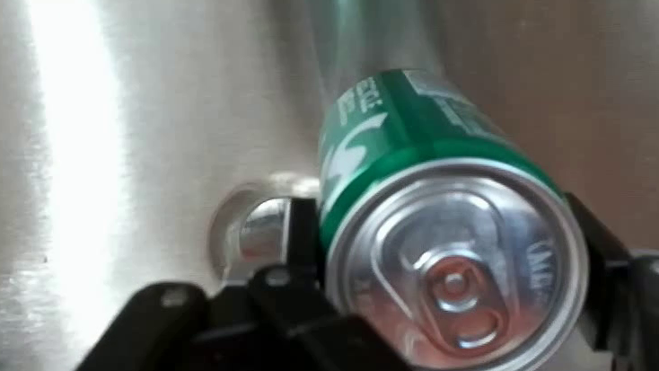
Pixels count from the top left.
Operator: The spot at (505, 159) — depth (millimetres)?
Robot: I'd say 132 millimetres.
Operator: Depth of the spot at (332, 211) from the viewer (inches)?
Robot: Somewhere near 5 inches.
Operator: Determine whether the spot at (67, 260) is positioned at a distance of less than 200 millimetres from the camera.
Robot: no
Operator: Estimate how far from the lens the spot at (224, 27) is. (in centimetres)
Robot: 24 centimetres.
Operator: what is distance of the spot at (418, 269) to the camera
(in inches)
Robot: It's about 5 inches away.
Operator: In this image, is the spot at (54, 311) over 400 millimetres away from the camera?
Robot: no
